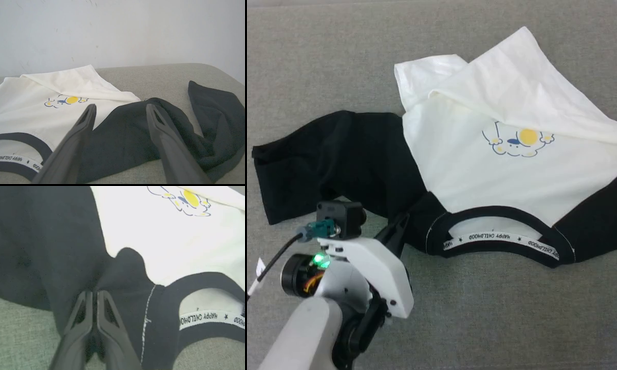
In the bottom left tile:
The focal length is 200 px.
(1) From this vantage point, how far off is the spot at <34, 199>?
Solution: 12.4 cm.
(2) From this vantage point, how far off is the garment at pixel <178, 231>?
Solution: 20.6 cm.
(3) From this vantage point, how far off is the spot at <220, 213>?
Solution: 26.2 cm.
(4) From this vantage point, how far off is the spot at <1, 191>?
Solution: 12.2 cm.
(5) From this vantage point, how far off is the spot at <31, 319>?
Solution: 12.1 cm.
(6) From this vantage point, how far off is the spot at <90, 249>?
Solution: 12.7 cm.
